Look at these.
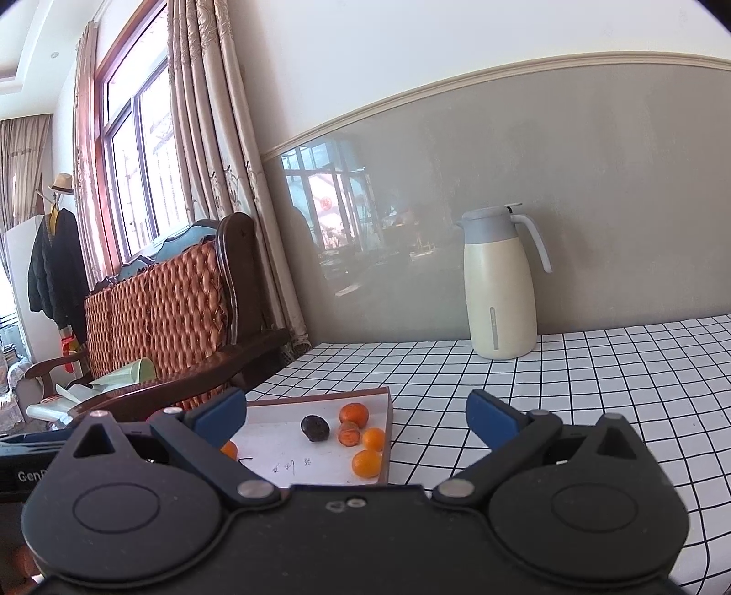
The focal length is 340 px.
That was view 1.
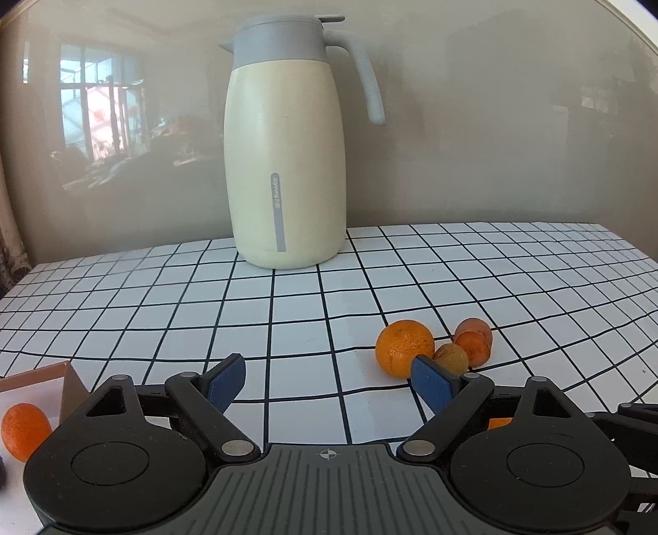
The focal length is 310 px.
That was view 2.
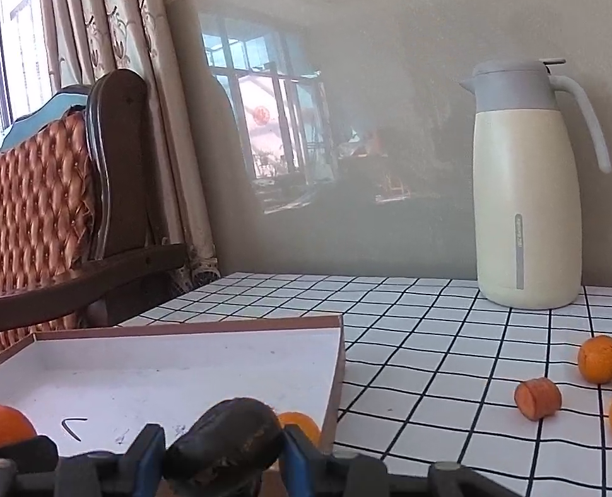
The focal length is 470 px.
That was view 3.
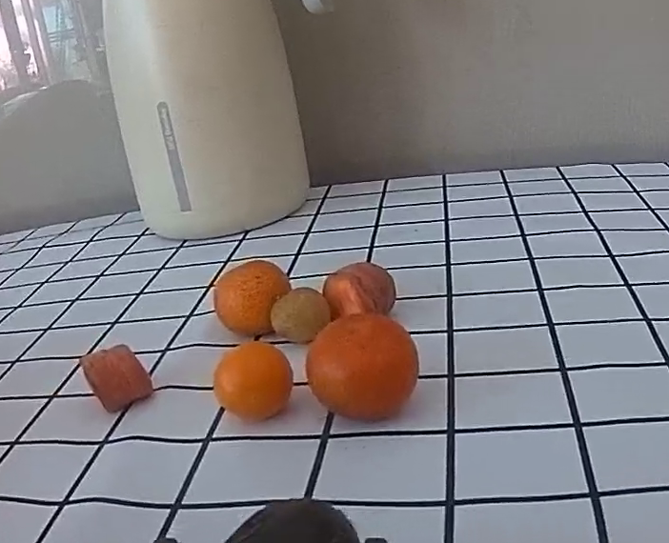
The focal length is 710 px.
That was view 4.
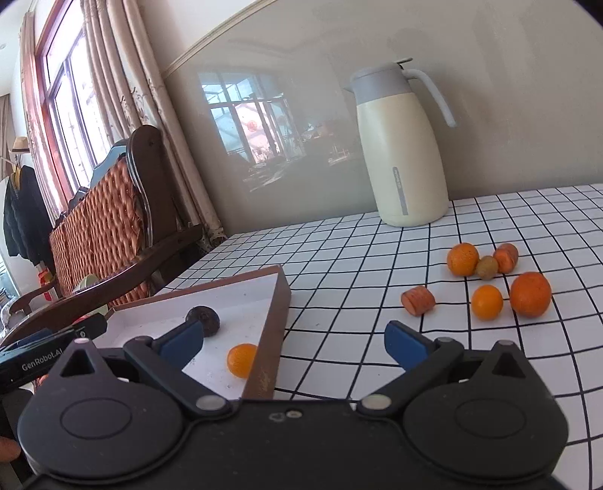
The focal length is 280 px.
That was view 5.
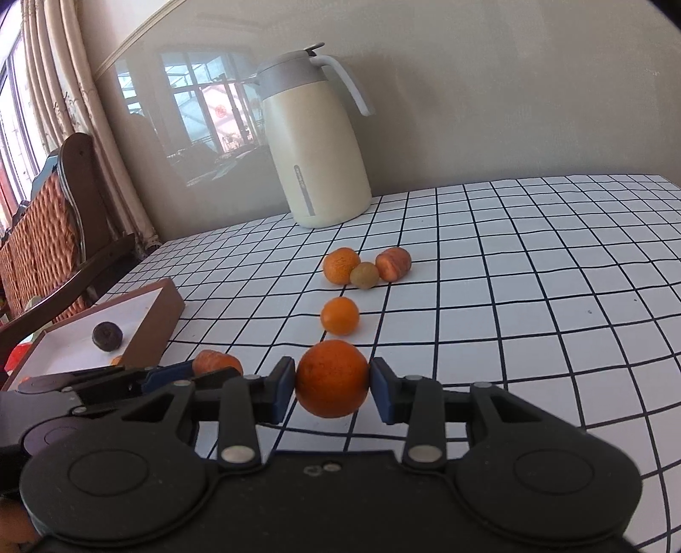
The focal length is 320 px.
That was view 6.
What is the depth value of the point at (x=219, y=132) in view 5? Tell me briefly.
It's 672 mm away.
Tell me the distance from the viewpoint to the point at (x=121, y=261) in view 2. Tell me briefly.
That's 359 mm.
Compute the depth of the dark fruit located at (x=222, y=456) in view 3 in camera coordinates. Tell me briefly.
Maybe 112 mm.
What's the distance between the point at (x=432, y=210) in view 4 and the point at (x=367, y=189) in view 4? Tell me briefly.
It's about 82 mm.
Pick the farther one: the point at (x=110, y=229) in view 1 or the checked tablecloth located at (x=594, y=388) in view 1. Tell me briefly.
The point at (x=110, y=229) in view 1 is the farther one.
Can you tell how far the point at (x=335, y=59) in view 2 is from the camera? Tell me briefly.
The point at (x=335, y=59) in view 2 sits about 344 mm away.
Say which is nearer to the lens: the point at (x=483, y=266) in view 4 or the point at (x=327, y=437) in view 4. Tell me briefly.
The point at (x=327, y=437) in view 4, by the look of it.
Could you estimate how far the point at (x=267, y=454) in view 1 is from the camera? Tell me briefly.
About 452 mm.
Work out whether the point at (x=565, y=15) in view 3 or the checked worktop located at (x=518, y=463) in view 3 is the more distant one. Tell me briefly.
My answer is the point at (x=565, y=15) in view 3.
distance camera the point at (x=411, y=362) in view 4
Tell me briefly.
It's 254 mm away.
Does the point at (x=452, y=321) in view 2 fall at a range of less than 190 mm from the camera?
No
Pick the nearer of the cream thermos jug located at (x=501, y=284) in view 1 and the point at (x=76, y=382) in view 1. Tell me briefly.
I'd say the cream thermos jug located at (x=501, y=284) in view 1.
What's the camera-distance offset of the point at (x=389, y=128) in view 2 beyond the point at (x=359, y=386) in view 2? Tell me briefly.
Roughly 210 mm farther from the camera.
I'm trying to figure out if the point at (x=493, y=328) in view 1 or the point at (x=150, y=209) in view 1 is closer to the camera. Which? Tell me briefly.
Pretty sure it's the point at (x=493, y=328) in view 1.
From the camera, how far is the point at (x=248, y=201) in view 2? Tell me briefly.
That's 291 mm.
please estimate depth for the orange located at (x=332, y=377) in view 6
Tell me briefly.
Approximately 126 mm.
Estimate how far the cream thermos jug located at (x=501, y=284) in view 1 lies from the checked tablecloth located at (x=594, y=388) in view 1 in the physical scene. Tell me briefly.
It comes to 237 mm.
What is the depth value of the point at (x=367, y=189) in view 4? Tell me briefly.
I'd say 558 mm.
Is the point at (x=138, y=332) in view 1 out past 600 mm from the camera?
Yes
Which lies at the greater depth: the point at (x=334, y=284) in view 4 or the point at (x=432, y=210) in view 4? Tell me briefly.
The point at (x=432, y=210) in view 4 is further.
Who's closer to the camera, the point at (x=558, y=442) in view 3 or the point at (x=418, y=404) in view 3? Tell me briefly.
The closer one is the point at (x=558, y=442) in view 3.
